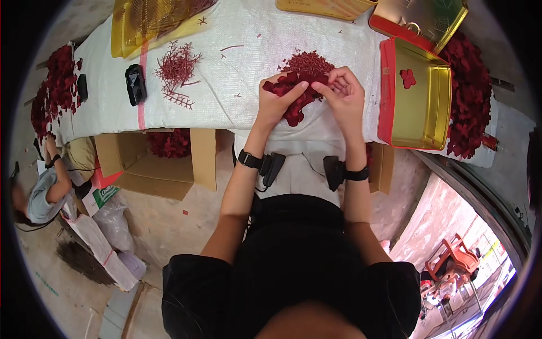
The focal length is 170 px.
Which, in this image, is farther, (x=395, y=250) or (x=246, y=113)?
(x=395, y=250)

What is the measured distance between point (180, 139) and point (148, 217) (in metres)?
0.980

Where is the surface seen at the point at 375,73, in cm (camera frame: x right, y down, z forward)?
(22.8, -22.5, 30.4)

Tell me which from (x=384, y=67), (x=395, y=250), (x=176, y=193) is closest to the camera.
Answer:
(x=384, y=67)

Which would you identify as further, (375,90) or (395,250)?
(395,250)

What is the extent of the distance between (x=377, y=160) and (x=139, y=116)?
0.970 m

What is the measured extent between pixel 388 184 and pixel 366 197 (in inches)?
20.79

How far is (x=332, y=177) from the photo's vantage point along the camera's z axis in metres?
0.345

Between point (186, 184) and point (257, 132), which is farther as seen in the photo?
point (186, 184)

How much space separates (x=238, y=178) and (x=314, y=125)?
0.192 metres

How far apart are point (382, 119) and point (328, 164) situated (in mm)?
179

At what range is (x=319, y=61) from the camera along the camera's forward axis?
293mm

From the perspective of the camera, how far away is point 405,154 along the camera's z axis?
101.5 cm

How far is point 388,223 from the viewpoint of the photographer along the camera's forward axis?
1360mm

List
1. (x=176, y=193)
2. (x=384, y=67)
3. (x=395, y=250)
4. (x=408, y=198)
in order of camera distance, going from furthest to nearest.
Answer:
1. (x=395, y=250)
2. (x=408, y=198)
3. (x=176, y=193)
4. (x=384, y=67)

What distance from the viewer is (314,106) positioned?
352mm

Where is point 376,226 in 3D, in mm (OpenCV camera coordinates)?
(935, 514, 1375)

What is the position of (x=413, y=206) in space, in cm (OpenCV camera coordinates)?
(127.6, 32.3, 121.4)

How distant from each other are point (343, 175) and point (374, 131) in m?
0.156

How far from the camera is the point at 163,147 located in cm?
83.9

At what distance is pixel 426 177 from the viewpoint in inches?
42.56

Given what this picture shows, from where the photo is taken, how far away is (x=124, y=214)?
1.242 meters

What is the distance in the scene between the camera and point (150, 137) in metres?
0.908
